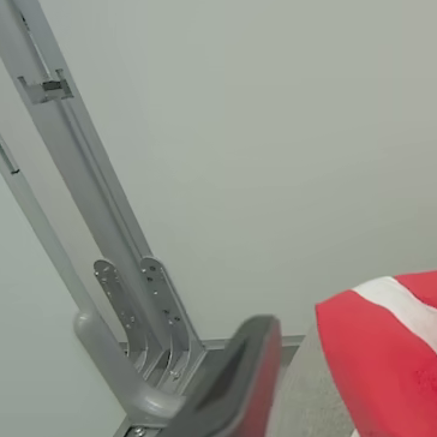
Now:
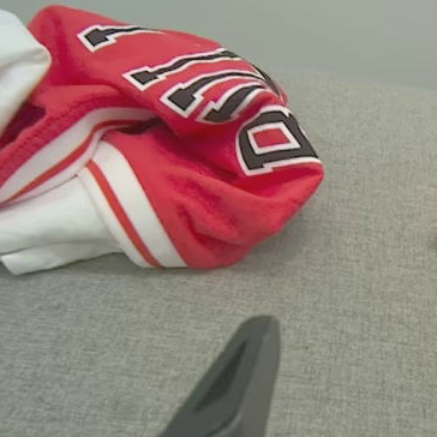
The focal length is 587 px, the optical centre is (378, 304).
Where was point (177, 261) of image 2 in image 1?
out of view
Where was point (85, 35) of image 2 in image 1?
out of view
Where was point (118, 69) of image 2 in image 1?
out of view
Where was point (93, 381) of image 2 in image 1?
out of view
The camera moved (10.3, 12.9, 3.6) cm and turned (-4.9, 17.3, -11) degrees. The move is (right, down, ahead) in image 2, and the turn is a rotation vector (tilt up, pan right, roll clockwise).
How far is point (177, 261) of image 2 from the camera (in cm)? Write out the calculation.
Match in image 1: out of view, so can't triangulate
Depth by eye ≈ 22.1 cm
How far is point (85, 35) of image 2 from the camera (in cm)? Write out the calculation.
Match in image 1: out of view, so can't triangulate
Depth by eye ≈ 23.6 cm
